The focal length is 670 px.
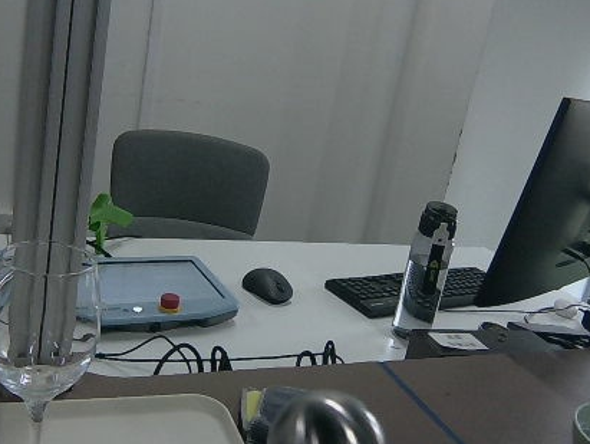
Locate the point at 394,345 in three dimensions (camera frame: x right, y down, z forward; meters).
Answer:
(0.164, 0.204, 1.109)

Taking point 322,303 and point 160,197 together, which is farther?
point 160,197

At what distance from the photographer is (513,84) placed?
2387 millimetres

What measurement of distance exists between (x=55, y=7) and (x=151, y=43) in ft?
6.799

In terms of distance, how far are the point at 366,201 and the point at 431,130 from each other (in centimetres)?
43.0

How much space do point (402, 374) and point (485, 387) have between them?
0.341 feet

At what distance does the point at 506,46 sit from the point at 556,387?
171.5 centimetres

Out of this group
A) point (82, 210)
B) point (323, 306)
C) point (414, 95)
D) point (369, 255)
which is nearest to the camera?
point (82, 210)

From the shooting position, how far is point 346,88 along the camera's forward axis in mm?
2827

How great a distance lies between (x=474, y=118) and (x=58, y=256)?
208.8 cm

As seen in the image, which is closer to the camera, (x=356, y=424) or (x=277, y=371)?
(x=356, y=424)

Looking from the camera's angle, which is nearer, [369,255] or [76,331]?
[76,331]

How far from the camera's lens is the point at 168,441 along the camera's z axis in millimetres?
595

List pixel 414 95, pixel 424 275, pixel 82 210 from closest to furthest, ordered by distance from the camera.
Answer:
pixel 82 210, pixel 424 275, pixel 414 95

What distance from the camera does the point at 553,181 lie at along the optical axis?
3.045 feet

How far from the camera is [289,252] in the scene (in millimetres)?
1465

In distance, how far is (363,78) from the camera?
2742 mm

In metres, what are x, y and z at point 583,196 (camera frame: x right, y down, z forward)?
(0.441, -0.040, 1.030)

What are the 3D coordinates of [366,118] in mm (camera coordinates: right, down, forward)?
(292, -422, 2727)

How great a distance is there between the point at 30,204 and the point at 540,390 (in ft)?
2.089

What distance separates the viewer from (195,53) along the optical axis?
8.479 feet

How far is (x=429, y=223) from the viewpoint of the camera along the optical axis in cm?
109.5

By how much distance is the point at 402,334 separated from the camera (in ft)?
3.744
